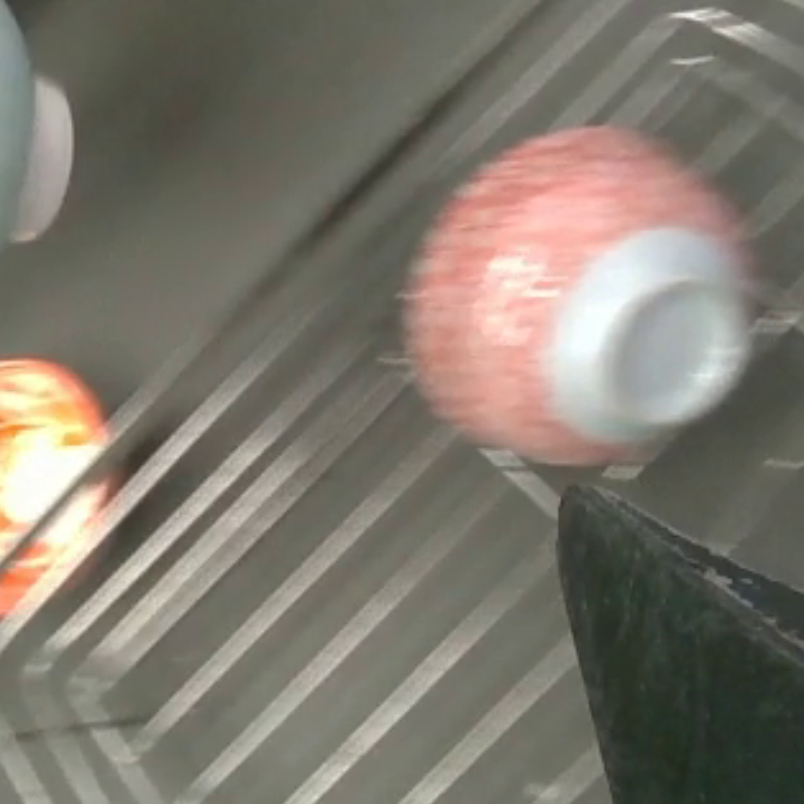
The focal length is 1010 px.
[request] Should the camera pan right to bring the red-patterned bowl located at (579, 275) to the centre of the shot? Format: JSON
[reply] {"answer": "yes"}
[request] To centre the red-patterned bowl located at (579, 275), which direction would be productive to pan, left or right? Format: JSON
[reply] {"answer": "right"}
